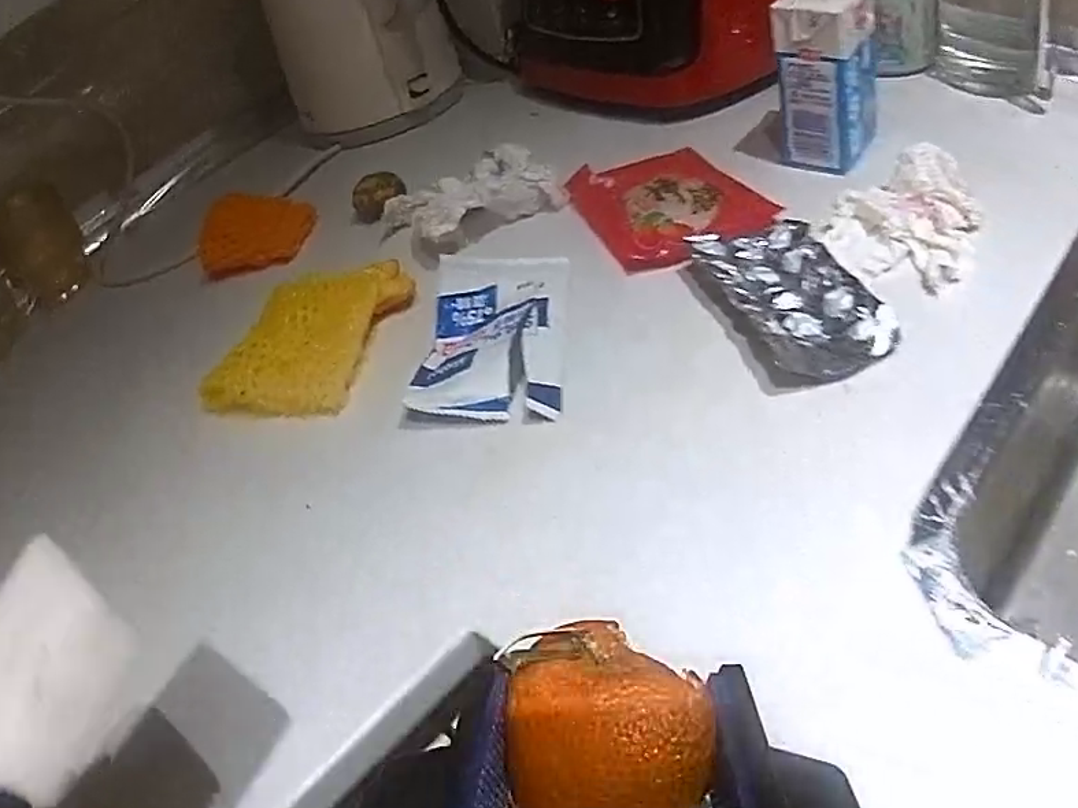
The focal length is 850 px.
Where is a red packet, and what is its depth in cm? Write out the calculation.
Position in the image: (645, 207)
Edges: (587, 222), (759, 193)
Span in the image = √((759 - 587)² + (222 - 193)²) = 174 px
Actual span ≈ 10.0 cm
Depth = focal length × actual span / span in the image = 850 × 10.0 / 174 = 48.9 cm
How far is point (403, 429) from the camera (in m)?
0.385
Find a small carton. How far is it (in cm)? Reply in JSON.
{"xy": [821, 21], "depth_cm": 40.0}
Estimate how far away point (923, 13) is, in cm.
51.3
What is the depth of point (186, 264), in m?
0.562
